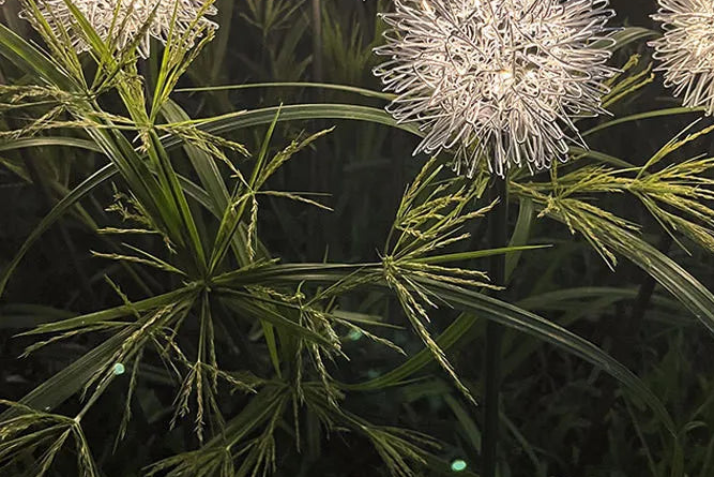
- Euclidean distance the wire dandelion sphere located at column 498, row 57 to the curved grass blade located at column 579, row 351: 22.0 cm.
